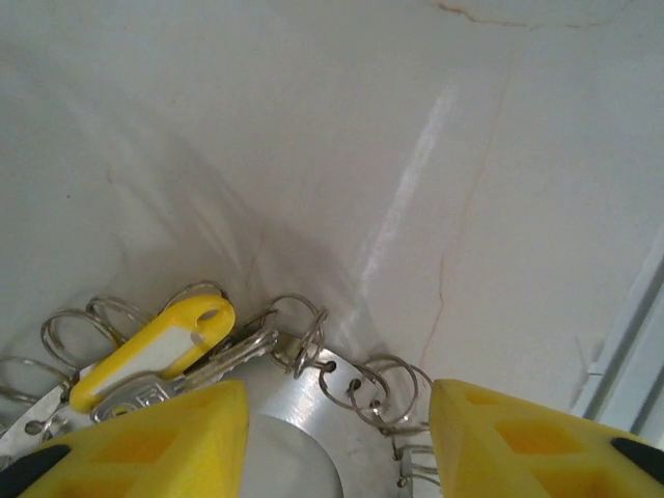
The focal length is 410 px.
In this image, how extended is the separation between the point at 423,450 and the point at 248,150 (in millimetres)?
124

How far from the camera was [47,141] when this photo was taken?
10.3 centimetres

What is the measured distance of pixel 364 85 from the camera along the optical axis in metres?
0.121

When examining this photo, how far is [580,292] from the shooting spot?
0.157 m

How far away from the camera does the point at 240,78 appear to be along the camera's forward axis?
112 mm

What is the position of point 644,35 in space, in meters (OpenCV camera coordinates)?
(0.109, -0.075, 0.142)

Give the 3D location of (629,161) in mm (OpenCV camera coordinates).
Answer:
(111, -33, 151)

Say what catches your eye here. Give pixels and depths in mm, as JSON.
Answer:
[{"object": "yellow-headed key", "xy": [157, 348], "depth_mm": 104}, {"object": "grey metal plate", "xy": [312, 398], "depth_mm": 136}]

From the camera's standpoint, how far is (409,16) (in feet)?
0.394

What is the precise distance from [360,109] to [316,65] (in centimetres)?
1.8

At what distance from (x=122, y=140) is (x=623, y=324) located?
19.4cm

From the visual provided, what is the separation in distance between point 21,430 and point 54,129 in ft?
0.277

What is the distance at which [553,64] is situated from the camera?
135 mm

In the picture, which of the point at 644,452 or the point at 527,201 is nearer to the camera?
the point at 644,452

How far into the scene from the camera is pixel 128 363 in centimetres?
10.2

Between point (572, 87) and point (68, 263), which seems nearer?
point (68, 263)

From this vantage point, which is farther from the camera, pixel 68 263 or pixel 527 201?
pixel 527 201

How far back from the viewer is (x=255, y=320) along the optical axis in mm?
126
